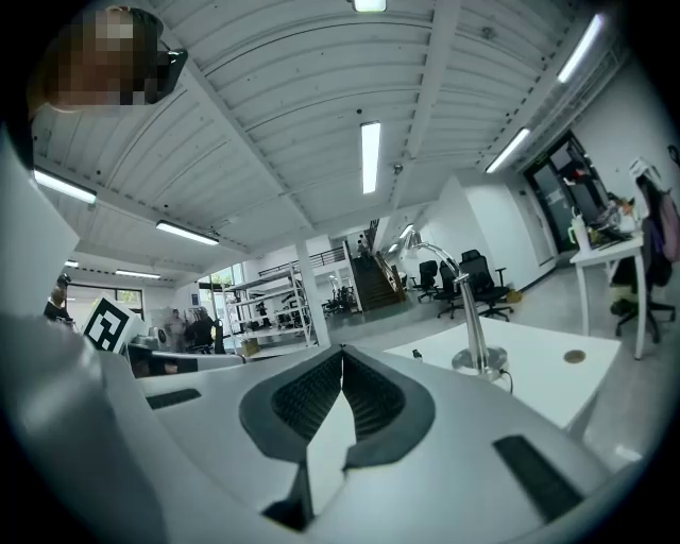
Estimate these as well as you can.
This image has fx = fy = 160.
**Let me know whether the surface at (473, 275) is farther from the camera than 3.6 m. Reply YES or NO.**
NO

**The surface at (449, 176) closer than 1.2 m to the lens? Reply YES or NO.**
NO

**Looking at this photo, is the surface at (466, 299) farther from the camera than the surface at (352, 341)? Reply YES or NO.**
NO

**which is deeper the surface at (277, 149) or the surface at (276, 207)**
the surface at (276, 207)

**How far away does the surface at (387, 194) sit from the point where this was shot? Give it in m.**
3.21 m

**How far is the surface at (276, 207) located from the surface at (449, 176)? Give it in m.**
3.58 m

